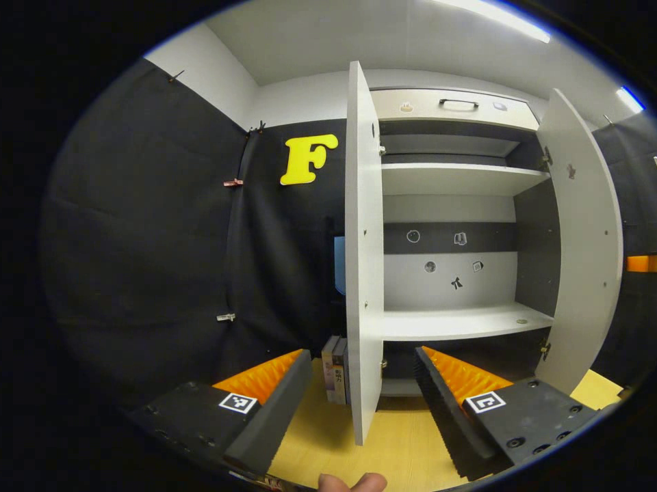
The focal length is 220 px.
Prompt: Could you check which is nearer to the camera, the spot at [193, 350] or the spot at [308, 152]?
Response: the spot at [193, 350]

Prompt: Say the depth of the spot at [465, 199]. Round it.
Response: about 26 inches

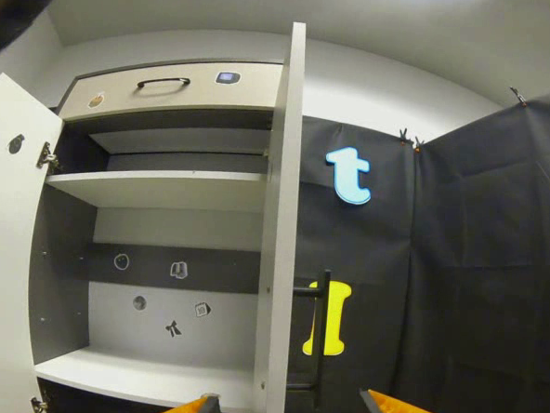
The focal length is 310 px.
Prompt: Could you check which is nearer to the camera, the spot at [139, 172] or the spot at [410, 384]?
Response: the spot at [139, 172]

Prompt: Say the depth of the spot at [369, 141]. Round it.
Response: about 50 inches

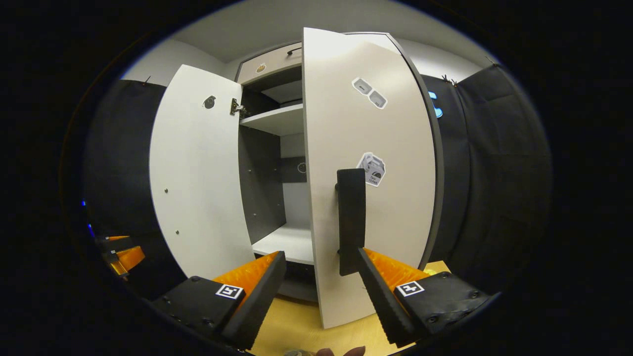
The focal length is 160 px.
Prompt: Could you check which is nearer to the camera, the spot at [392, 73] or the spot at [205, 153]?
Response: the spot at [392, 73]

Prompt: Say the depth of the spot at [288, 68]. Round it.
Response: about 13 inches

